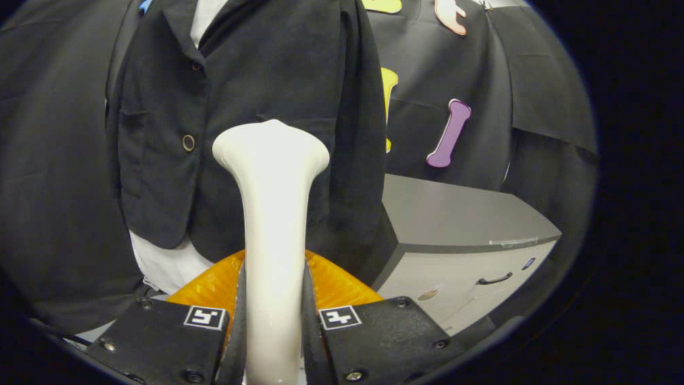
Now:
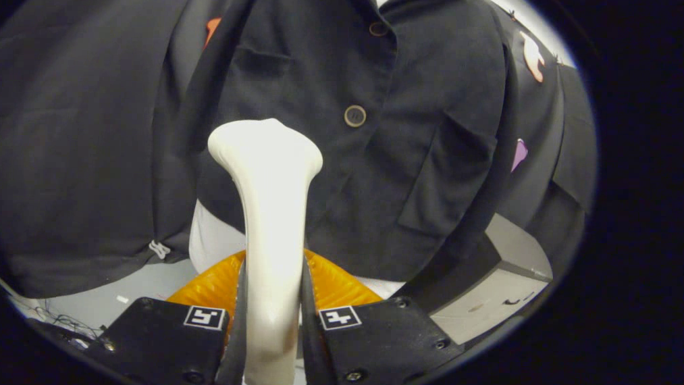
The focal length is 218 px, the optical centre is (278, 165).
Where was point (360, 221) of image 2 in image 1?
[224, 227]
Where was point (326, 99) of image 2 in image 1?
[170, 135]
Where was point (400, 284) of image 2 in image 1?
hidden
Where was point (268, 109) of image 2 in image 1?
[141, 153]
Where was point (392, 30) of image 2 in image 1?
[201, 62]
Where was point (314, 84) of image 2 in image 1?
[161, 127]
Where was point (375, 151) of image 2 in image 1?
[212, 167]
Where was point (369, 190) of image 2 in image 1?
[218, 199]
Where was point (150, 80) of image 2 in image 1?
[98, 134]
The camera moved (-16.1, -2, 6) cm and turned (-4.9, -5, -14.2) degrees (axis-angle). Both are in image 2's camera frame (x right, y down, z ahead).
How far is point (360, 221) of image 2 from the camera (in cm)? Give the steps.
Same point in image 1: (224, 227)
Lens distortion: too large to triangulate
Depth by eye ≈ 23.0 cm
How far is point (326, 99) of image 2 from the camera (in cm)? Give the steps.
Same point in image 1: (170, 135)
Lens distortion: too large to triangulate
Depth by eye ≈ 22.3 cm
